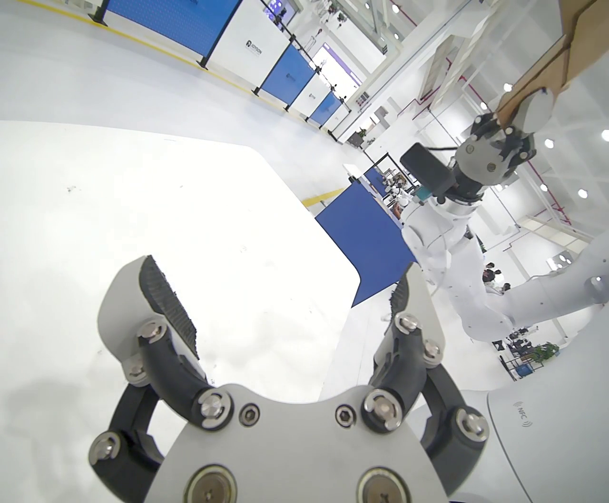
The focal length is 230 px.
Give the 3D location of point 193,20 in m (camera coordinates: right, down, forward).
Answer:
(-1.235, -2.836, 2.505)

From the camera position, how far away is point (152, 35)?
7.987ft

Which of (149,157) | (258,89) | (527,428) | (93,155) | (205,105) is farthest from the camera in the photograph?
(258,89)

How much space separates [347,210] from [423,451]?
1319 millimetres

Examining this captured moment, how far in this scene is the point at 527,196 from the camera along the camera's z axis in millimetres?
5444

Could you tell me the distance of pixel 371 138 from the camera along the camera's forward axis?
6.702 m

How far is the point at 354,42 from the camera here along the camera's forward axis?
18.004 feet

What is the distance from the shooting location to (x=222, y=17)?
2690mm

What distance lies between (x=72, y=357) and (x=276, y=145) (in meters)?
3.645

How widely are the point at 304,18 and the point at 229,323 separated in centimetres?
656.1

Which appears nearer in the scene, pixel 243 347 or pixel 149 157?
pixel 243 347

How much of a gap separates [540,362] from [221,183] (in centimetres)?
714.3

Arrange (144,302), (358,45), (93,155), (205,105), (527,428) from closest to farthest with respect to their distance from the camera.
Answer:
(144,302) → (527,428) → (93,155) → (205,105) → (358,45)

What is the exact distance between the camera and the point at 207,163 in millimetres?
540

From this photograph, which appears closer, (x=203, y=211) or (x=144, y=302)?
(x=144, y=302)

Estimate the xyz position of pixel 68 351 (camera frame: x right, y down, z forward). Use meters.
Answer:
(-0.214, 0.088, 0.197)

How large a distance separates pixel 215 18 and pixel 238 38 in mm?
499

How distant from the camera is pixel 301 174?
133.65 inches

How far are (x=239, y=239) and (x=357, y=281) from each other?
43.8cm

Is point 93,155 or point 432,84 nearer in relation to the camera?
point 93,155

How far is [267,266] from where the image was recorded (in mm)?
480

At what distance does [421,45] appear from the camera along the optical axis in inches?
177.50

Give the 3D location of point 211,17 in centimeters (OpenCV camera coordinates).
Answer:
(-105.9, -296.9, 260.1)
